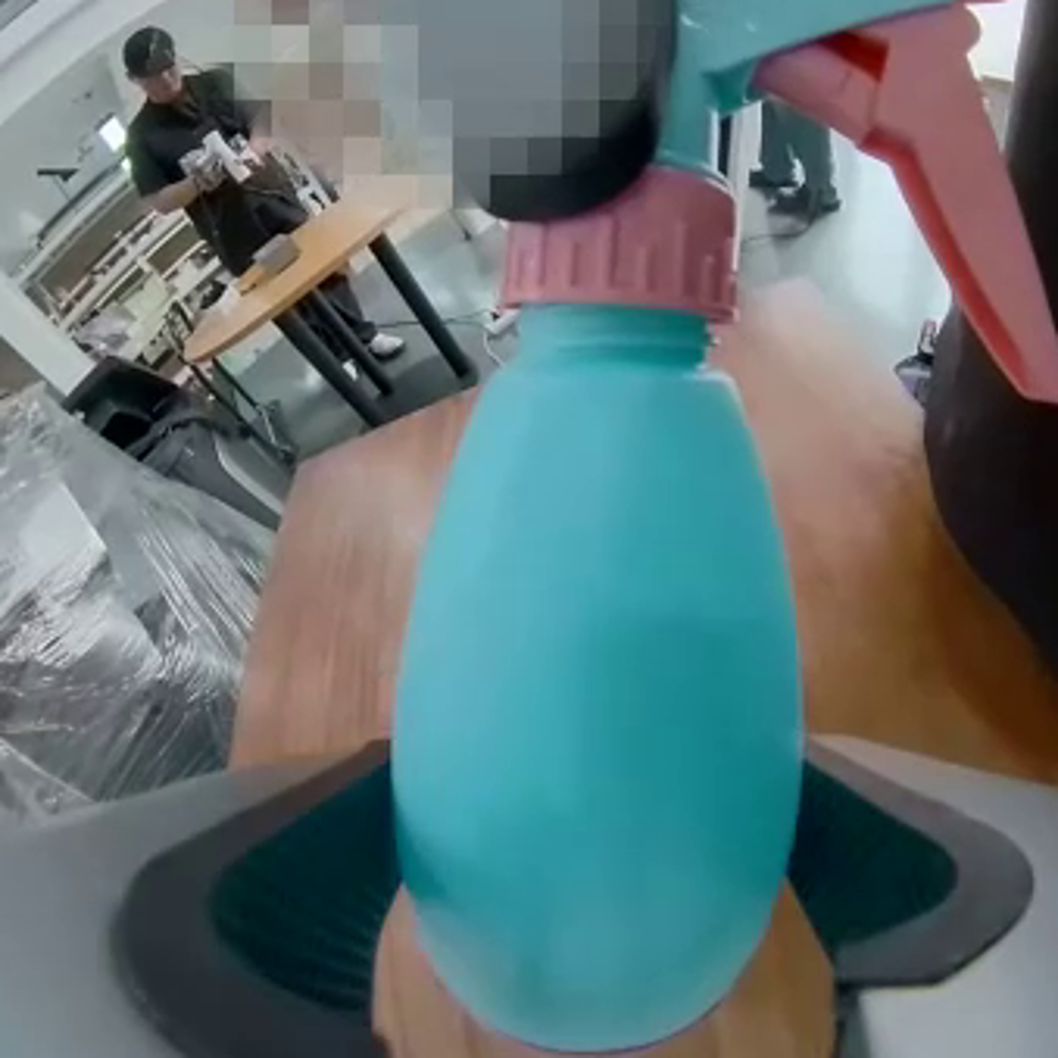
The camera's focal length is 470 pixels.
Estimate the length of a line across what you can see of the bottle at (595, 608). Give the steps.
Real size ≈ 5.3 cm
Endpoints: (413, 608), (791, 608)
Size in pixels = 791 − 413 = 378 px
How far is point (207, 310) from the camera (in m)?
1.196
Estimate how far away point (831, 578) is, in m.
0.261
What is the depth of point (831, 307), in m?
0.379
